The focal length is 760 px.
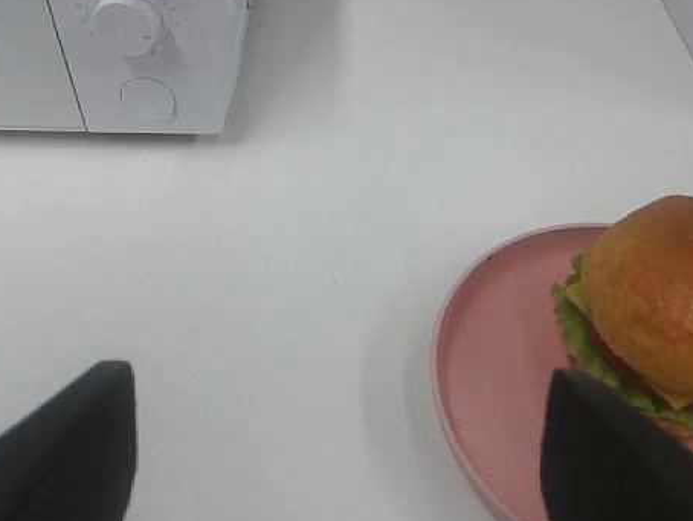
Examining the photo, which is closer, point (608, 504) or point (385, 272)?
point (608, 504)

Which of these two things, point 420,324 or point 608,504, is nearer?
point 608,504

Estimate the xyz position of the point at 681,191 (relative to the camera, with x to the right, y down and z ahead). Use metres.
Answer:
(0.209, -0.043, 0.479)

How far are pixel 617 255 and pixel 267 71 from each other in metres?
0.31

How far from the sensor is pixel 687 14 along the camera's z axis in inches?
23.27

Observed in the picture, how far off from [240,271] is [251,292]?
1.7 centimetres

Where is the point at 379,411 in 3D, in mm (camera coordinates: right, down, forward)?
(16, 75, 383)

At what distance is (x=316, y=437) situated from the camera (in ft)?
1.23

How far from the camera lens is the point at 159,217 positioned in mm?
466

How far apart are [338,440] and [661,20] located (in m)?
0.44

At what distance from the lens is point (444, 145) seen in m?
0.51

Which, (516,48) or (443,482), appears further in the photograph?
(516,48)

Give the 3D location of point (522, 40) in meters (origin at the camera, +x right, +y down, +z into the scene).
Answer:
(0.137, -0.171, 0.587)

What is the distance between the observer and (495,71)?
0.56 meters

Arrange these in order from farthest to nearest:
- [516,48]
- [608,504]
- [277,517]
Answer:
[516,48]
[277,517]
[608,504]

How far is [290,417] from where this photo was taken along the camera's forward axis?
38.1 cm

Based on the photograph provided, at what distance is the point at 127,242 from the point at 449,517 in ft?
0.78

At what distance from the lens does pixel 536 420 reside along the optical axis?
37.6 centimetres

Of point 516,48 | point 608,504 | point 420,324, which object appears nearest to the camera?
point 608,504

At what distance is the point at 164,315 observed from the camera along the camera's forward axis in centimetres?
42.0

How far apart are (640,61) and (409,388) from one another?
1.098ft

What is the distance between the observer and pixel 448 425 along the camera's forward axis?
0.35 meters

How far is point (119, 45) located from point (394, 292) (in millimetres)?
209
